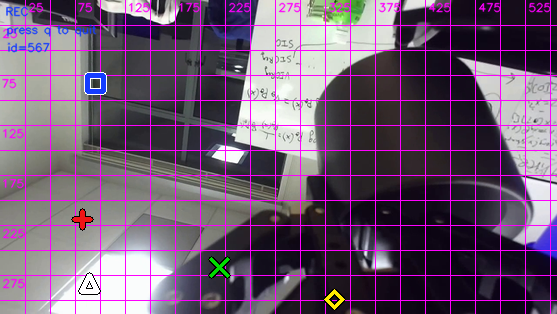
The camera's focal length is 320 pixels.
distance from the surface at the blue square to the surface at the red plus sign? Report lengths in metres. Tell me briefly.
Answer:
1.42 m
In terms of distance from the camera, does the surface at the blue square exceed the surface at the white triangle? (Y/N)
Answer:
Y
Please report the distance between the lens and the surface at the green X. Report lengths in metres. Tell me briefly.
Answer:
0.09 m.
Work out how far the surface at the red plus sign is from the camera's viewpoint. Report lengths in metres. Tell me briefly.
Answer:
2.75 m, roughly.
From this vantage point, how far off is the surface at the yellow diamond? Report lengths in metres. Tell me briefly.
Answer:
Depth: 0.07 m.
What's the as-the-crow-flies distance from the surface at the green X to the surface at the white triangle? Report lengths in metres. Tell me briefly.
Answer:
Estimated: 2.54 m.
